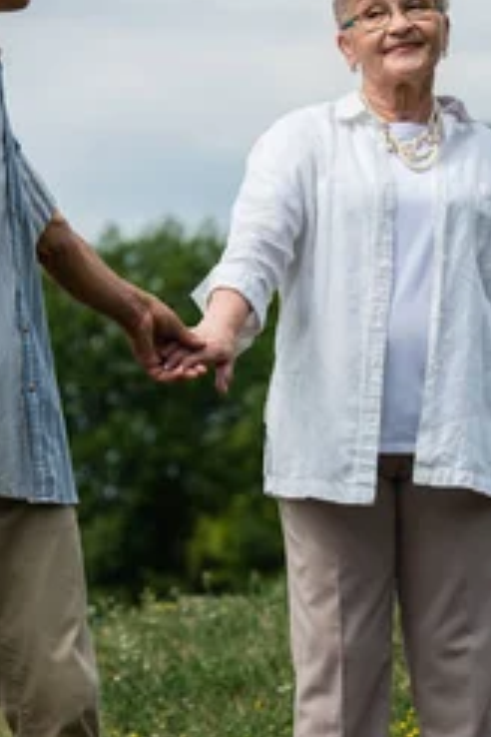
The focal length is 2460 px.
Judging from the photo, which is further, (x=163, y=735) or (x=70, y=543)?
(x=163, y=735)

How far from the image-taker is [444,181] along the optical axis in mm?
6338

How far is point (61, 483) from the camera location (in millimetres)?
5605

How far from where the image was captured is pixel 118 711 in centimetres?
1044

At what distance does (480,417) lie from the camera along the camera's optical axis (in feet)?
20.5

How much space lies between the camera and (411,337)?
6269 mm

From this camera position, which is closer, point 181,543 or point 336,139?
point 336,139

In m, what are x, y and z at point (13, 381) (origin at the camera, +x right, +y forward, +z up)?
(-0.53, 5.56, -0.03)

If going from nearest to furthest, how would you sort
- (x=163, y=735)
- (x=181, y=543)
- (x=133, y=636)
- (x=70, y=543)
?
(x=70, y=543), (x=163, y=735), (x=133, y=636), (x=181, y=543)

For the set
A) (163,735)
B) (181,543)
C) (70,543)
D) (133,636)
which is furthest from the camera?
(181,543)

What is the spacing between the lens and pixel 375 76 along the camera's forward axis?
643cm

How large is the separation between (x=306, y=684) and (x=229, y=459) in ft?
130

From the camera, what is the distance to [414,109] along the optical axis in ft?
21.2

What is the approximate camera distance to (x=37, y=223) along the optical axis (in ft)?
19.1

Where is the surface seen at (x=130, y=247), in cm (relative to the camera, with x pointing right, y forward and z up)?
(-225, 4806, 237)

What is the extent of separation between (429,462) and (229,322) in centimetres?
63

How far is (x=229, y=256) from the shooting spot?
20.7ft

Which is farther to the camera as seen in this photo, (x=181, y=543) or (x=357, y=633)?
(x=181, y=543)

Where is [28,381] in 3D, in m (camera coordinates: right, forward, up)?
(-0.50, 5.61, -0.03)

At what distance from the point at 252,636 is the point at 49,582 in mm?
6422

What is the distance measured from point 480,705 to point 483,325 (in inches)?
39.0

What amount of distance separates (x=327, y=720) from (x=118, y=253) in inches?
1649

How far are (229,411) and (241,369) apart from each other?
2.96 metres
